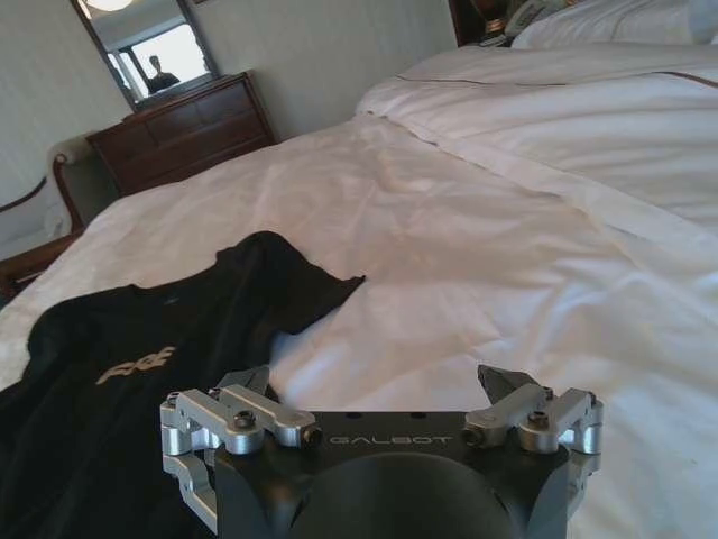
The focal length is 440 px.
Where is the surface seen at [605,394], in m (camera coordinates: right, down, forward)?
(0.169, 0.082, 0.292)

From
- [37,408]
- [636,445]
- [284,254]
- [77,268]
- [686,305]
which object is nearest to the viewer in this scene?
[636,445]

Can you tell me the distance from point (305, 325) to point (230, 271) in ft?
0.838

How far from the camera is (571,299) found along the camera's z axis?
37.5cm

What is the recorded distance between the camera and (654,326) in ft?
1.061

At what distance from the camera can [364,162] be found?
3.200ft

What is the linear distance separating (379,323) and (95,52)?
3.616 meters

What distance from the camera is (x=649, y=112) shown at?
46.2 centimetres

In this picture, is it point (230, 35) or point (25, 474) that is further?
point (230, 35)

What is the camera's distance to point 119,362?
0.592 m

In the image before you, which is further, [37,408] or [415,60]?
[415,60]

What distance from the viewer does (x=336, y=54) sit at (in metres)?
3.331

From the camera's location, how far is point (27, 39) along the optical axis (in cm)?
301.6

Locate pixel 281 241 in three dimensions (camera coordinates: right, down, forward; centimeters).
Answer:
(-11.2, -4.7, 67.9)

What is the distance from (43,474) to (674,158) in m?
0.682

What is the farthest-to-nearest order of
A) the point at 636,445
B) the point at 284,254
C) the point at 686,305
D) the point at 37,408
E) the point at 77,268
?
the point at 77,268 > the point at 284,254 > the point at 37,408 > the point at 686,305 > the point at 636,445

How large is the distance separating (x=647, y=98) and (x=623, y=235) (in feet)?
0.636

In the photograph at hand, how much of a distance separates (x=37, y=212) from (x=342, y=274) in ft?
12.216

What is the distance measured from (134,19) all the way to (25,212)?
1688mm

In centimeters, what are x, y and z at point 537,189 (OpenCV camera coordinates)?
(23.4, -10.6, 55.6)

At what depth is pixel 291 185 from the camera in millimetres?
983

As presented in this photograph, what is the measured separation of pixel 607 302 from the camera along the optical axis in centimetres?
35.7

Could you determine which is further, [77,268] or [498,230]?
[77,268]
